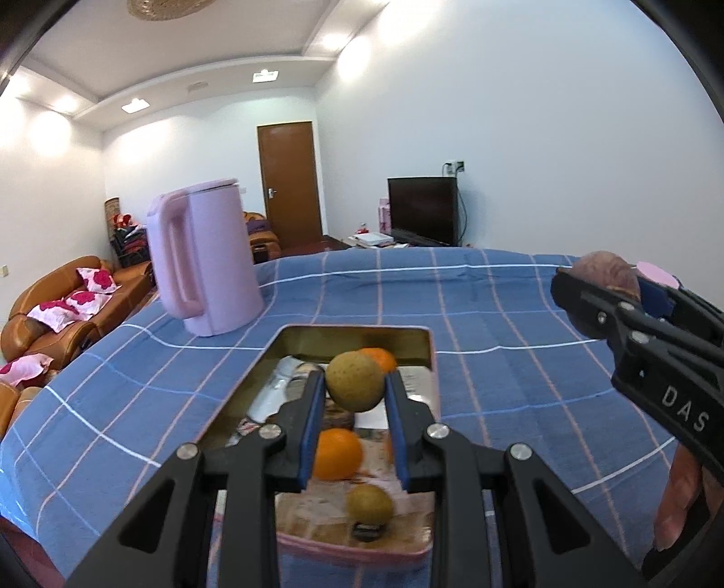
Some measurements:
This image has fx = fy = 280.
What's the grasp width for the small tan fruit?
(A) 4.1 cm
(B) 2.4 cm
B
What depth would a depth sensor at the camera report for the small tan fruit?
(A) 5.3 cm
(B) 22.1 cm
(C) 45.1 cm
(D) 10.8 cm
D
